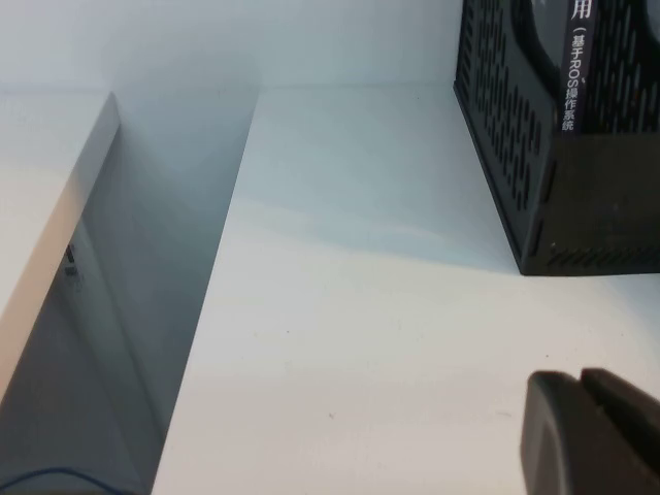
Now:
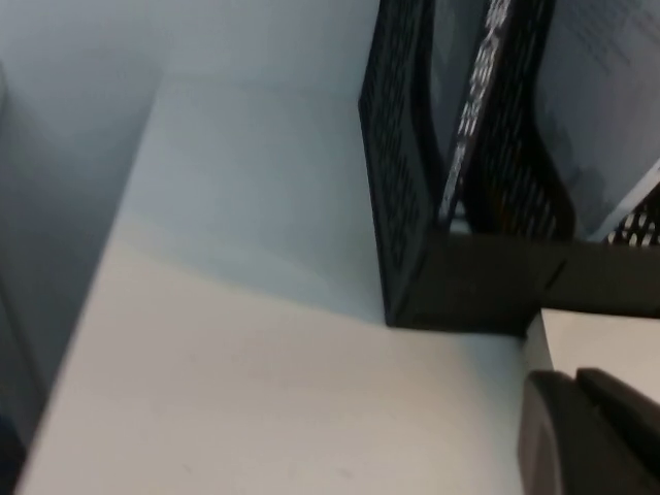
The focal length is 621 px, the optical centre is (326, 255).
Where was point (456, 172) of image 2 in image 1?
[576, 72]
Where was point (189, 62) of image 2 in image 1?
[281, 71]
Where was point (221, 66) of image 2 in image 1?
[312, 70]
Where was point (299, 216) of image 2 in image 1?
[406, 186]
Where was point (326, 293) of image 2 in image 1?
[445, 249]
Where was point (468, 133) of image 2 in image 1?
[585, 15]
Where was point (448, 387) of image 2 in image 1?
[603, 325]
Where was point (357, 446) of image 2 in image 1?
[504, 388]
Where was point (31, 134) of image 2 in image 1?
[142, 168]
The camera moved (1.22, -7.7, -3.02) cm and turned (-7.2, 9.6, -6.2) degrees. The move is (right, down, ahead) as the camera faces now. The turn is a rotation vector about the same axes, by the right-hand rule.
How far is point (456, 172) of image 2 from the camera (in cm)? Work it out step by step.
Match in image 1: (576, 72)
Lens distortion: small
Corrected for the turn = (576, 72) rotated by (7.2, -9.6, 6.2) degrees = (491, 19)
Shift in y = 19 - 172 = -153 px
Pixels from centre = 19 - 255 = -236 px
Depth = (focal length × move down - pixels from centre × move ahead) / shift = (621 × (-7.7) - (-236) × (-3.02)) / (-153) = (-4781.7 - 712.72) / (-153) = -5494.42 / (-153) = 35.9 cm
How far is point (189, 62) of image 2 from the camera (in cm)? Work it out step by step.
Match in image 1: (281, 71)
Lens distortion: small
Corrected for the turn = (281, 71) rotated by (7.2, -9.6, 6.2) degrees = (196, -34)
Shift in y = -34 - 62 = -96 px
Pixels from centre = -34 - 255 = -289 px
Depth = (focal length × move down - pixels from centre × move ahead) / shift = (621 × (-7.7) - (-289) × (-3.02)) / (-96) = (-4781.7 - 872.78) / (-96) = -5654.48 / (-96) = 58.9 cm
